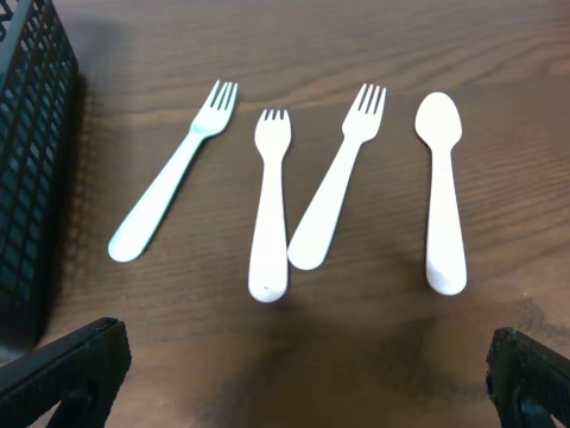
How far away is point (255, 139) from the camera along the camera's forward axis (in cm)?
28.3

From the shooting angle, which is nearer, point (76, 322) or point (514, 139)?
point (76, 322)

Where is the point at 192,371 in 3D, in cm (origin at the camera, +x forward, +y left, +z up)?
(19.5, 4.6, -7.9)

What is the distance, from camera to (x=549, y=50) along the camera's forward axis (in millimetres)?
331

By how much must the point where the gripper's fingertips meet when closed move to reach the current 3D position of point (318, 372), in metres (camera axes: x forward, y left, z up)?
(0.095, -0.012, -0.044)

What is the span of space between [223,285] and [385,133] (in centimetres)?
16.1

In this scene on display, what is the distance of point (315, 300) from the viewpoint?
0.695ft

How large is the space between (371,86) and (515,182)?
134mm

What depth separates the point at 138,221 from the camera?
24.5 centimetres

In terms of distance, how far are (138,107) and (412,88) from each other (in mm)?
223

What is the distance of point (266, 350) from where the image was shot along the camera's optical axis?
0.651ft

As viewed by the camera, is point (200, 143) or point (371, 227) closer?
point (371, 227)

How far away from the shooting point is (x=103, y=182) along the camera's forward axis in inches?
10.64

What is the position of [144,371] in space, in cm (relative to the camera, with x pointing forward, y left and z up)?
(19.6, 7.0, -7.9)

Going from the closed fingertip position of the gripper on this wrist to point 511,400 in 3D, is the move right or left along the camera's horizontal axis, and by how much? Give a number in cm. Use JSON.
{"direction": "right", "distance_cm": 4.6}

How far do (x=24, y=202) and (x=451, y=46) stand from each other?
350 millimetres

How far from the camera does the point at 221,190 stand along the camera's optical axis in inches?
10.24

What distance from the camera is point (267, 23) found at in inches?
14.88

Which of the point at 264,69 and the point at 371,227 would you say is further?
the point at 264,69

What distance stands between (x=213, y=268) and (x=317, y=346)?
75 mm

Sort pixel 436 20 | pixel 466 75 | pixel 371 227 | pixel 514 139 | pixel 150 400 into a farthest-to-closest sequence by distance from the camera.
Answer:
pixel 436 20, pixel 466 75, pixel 514 139, pixel 371 227, pixel 150 400

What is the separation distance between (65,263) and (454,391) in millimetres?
225

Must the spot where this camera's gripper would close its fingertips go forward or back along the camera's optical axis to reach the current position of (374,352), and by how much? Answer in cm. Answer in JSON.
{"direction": "forward", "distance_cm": 9.9}

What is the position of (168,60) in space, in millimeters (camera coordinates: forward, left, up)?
(350, 105, 138)

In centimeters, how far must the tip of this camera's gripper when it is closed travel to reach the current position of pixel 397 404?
11.2

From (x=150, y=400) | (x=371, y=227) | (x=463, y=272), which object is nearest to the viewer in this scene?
(x=150, y=400)

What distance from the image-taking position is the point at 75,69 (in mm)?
327
